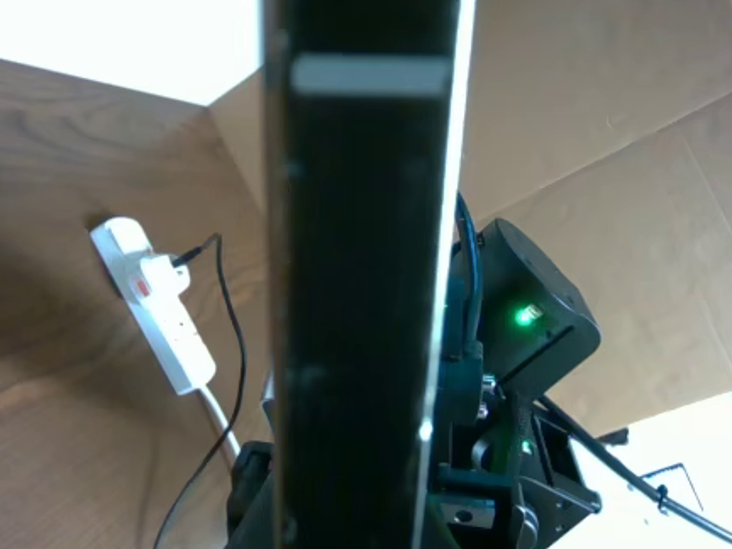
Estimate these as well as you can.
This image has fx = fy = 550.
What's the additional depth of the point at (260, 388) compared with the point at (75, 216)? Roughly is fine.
17 centimetres
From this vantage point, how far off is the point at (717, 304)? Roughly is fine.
82 centimetres
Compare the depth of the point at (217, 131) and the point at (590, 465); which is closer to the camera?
the point at (590, 465)
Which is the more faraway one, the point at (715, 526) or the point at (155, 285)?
the point at (155, 285)
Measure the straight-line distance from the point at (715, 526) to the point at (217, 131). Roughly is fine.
92 centimetres
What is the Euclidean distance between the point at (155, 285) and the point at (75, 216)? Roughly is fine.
12 centimetres
